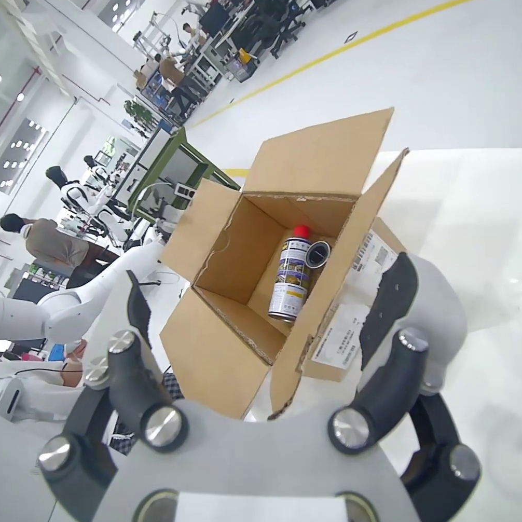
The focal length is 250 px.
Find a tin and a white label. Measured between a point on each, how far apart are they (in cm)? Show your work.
Tin: pixel (319, 253), depth ≈ 46.2 cm
White label: pixel (344, 335), depth ≈ 34.3 cm
Difference in the image plane ≈ 11.8 cm
Depth difference = 46.2 - 34.3 = 11.9 cm
Straight-line distance = √(difference in the image plane² + depth difference²) = √(11.8² + 11.9²) = 16.8 cm
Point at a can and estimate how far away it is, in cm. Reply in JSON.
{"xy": [291, 283], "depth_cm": 46.5}
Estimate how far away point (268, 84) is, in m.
3.371
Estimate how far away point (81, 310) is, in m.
0.589
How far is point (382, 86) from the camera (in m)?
1.697
